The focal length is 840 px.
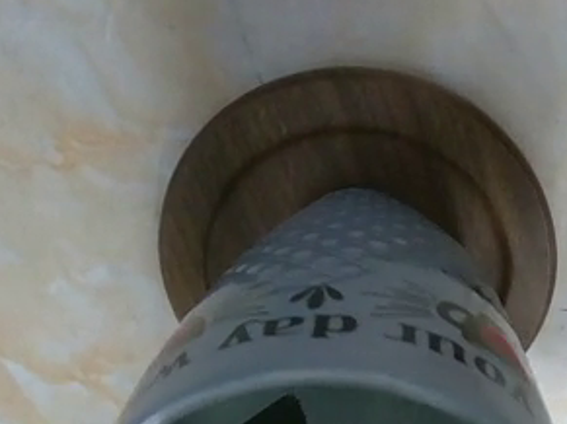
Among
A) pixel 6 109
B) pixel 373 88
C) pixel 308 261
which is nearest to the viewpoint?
pixel 308 261

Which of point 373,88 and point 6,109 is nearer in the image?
point 373,88

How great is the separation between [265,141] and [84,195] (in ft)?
0.15

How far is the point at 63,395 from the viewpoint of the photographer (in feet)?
0.74

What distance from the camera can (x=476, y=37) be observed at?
0.18 metres

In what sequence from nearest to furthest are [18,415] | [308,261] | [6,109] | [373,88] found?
[308,261], [373,88], [6,109], [18,415]

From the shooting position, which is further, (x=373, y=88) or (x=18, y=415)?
(x=18, y=415)

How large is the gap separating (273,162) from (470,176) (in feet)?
0.14

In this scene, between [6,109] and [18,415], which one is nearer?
[6,109]

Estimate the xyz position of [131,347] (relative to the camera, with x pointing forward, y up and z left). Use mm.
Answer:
(218, -34, 36)

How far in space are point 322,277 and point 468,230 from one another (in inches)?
2.38

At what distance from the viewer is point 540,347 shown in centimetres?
20.1

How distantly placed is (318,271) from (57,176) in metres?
0.09

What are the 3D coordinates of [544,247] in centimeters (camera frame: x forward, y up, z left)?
(18.7, -0.8, -6.0)

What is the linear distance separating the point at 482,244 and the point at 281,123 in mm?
51

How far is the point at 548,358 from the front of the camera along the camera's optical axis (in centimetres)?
20.2

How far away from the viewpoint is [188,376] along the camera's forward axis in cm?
11.7

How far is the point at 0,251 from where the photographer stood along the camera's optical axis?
0.21m

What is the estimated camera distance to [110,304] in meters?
0.21

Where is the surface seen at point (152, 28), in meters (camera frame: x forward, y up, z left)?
(0.188, 0.037, 0.025)

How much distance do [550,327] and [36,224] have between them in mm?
122

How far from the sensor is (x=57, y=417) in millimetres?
230

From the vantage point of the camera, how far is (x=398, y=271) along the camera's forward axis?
14.1 cm
